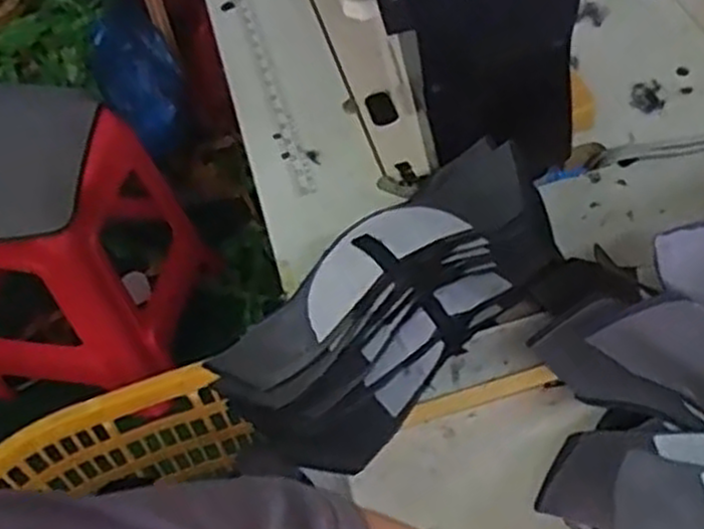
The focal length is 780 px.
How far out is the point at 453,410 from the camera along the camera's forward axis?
677mm

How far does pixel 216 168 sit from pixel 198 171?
0.148ft

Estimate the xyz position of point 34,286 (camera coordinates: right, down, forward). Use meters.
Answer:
(-0.669, 0.046, 1.660)

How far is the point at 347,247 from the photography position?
0.621 metres

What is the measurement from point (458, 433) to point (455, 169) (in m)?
0.232

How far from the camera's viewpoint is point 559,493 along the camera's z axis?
573mm

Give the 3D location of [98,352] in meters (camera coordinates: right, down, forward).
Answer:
(-0.483, 0.168, 1.498)

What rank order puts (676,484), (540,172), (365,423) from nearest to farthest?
1. (676,484)
2. (365,423)
3. (540,172)

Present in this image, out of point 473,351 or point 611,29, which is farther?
point 611,29

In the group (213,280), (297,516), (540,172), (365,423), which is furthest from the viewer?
(213,280)

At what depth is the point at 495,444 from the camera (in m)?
0.657

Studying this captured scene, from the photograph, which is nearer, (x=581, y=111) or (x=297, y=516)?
(x=297, y=516)

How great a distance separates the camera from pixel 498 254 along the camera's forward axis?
663 mm

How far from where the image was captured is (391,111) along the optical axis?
87.5cm

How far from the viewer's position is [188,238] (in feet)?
5.787

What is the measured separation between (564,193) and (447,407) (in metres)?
0.248

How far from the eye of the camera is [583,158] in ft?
2.612

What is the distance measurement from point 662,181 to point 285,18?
530mm

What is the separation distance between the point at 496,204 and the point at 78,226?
0.862 meters

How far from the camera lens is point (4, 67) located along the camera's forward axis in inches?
74.83

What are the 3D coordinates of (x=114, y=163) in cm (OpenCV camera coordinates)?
(-44.5, -18.9, 146.8)

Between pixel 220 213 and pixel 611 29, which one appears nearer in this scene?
pixel 611 29
